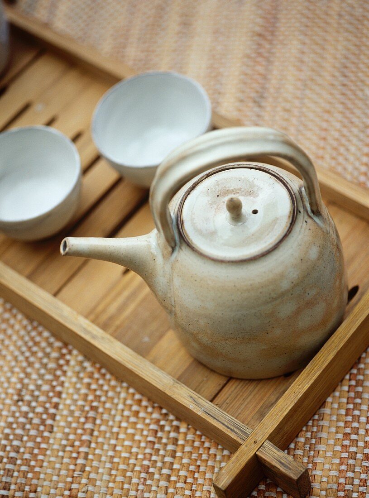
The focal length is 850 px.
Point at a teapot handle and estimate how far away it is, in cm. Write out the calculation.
Location: (221, 155)
Endpoints: (151, 186), (300, 149)
Apparent span = √((300 - 151)² + (186 - 149)²) = 154 px
Physical span ≈ 8.1 cm
Distance from the camera = focal length × physical span / apparent span = 850 × 8.1 / 154 = 44.7 cm
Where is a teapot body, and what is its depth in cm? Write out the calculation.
Location: (259, 299)
Endpoints: (177, 330), (342, 265)
Apparent span = √((342 - 177)² + (330 - 265)²) = 177 px
Physical span ≈ 10.3 cm
Distance from the camera = focal length × physical span / apparent span = 850 × 10.3 / 177 = 49.5 cm
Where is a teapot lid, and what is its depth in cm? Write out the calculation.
Location: (236, 212)
Endpoints: (179, 224), (295, 199)
Apparent span = √((295 - 179)² + (224 - 199)²) = 119 px
Physical span ≈ 6.8 cm
Distance from the camera = focal length × physical span / apparent span = 850 × 6.8 / 119 = 48.6 cm
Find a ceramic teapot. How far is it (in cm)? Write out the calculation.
Location: (238, 253)
Endpoints: (182, 145), (295, 366)
Apparent span = √((295 - 182)² + (366 - 145)²) = 248 px
Physical span ≈ 14.2 cm
Distance from the camera = focal length × physical span / apparent span = 850 × 14.2 / 248 = 48.7 cm
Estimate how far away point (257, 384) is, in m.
0.557
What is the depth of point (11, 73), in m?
0.767
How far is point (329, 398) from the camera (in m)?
0.560
